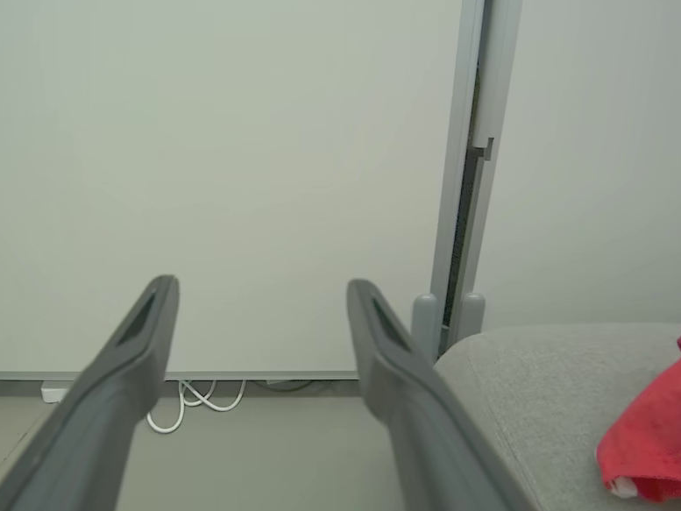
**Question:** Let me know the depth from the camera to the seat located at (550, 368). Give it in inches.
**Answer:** 16.0 in

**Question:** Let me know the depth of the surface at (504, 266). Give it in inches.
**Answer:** 30.3 in

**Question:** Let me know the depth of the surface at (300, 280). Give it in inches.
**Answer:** 29.1 in

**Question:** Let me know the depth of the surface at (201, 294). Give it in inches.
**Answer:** 28.8 in

